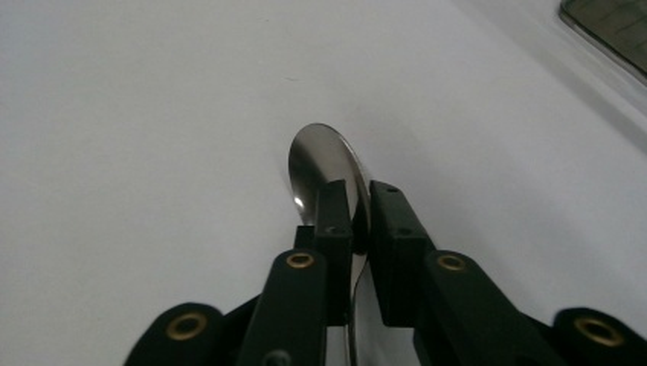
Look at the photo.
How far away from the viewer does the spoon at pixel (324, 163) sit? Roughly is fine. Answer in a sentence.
It's roughly 11 centimetres from the lens.
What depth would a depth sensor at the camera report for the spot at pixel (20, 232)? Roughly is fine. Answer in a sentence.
It's about 12 centimetres away.
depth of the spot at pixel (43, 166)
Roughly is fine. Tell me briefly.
Somewhere near 13 centimetres.
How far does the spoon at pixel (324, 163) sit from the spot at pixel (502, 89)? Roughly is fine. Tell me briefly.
~9 centimetres
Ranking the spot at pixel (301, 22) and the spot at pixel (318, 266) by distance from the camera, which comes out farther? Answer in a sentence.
I think the spot at pixel (301, 22).
